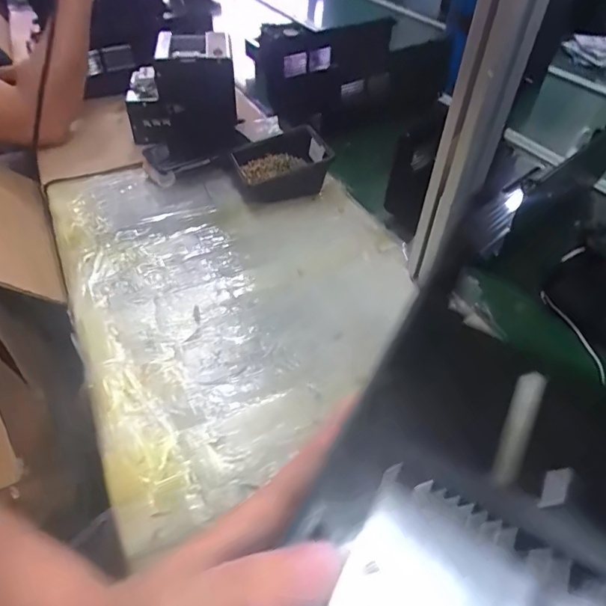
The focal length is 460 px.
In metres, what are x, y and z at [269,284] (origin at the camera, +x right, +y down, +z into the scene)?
(-0.041, -0.023, 0.570)

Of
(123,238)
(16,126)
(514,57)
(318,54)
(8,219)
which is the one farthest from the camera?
(318,54)

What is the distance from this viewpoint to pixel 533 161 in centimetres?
82.9

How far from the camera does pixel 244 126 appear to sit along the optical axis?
2.631ft

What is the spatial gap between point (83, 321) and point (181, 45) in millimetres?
503

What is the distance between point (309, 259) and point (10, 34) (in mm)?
1379

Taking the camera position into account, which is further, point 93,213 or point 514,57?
point 93,213

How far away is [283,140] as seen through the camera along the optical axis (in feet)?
2.383

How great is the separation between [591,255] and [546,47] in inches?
28.67

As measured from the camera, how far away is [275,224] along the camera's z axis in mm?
669

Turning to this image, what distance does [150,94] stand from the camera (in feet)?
2.501

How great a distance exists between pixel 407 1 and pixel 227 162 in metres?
2.277

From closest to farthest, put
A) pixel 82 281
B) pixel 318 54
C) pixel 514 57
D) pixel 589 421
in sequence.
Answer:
1. pixel 514 57
2. pixel 589 421
3. pixel 82 281
4. pixel 318 54

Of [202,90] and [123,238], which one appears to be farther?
[202,90]

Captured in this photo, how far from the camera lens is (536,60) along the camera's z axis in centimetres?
103.3

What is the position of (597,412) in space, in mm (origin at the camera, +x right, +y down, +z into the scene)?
(275, 102, 431)

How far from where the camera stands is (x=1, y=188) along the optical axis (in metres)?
0.766

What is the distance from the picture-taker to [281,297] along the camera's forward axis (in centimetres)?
55.9

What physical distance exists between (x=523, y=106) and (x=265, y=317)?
99.5 cm

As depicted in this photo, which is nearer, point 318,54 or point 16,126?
point 16,126

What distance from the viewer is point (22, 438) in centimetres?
58.2

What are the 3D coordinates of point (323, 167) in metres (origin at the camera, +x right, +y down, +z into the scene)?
(0.030, -0.198, 0.672)

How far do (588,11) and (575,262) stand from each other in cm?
134.4
